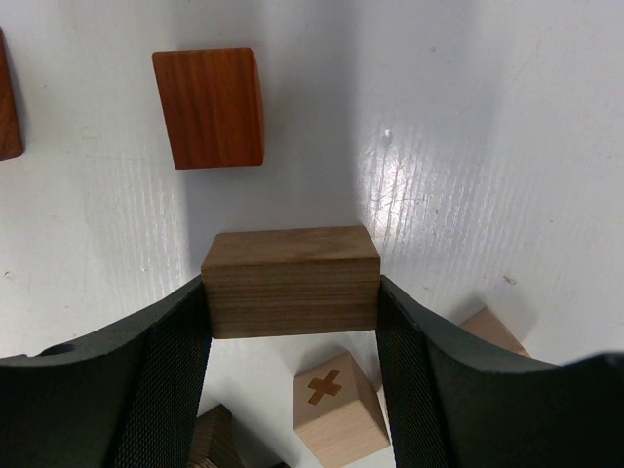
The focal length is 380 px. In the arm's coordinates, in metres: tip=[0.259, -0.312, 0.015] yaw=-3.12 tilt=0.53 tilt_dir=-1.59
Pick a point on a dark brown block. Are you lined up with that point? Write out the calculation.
Dark brown block: pixel (297, 282)
Going straight down, the gripper lands at: (295, 281)
Error right in the image ≈ 0.002 m
Error up in the image ≈ 0.008 m
Image right, in the arm's axes = (cos(yaw), sin(yaw)) = (cos(-3.12), sin(-3.12)) = (-1.000, -0.022)
Image up, in the arm's axes = (-sin(yaw), cos(yaw)) = (0.022, -1.000)
Move = error right × image right + error up × image up = 0.002 × (-1.000, -0.022) + 0.008 × (0.022, -1.000) = (-0.002, -0.008) m
Target = tip + move = (0.259, -0.312) + (-0.002, -0.008) = (0.257, -0.320) m
Length of the move = √((-0.002)² + (-0.008)²) = 0.008 m
Lined up (within 0.02 m)? 0.008 < 0.02, so yes
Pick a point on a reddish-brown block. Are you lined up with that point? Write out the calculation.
Reddish-brown block: pixel (209, 88)
Going straight down, the gripper lands at: (295, 281)
Error right in the image ≈ -0.024 m
Error up in the image ≈ 0.071 m
Image right, in the arm's axes = (cos(yaw), sin(yaw)) = (cos(-3.12), sin(-3.12)) = (-1.000, -0.022)
Image up, in the arm's axes = (-sin(yaw), cos(yaw)) = (0.022, -1.000)
Move = error right × image right + error up × image up = -0.024 × (-1.000, -0.022) + 0.071 × (0.022, -1.000) = (0.026, -0.070) m
Target = tip + move = (0.259, -0.312) + (0.026, -0.070) = (0.285, -0.382) m
Length of the move = √(0.026² + (-0.070)²) = 0.075 m
Lined up (within 0.02 m)? 0.075 ≥ 0.02, so no
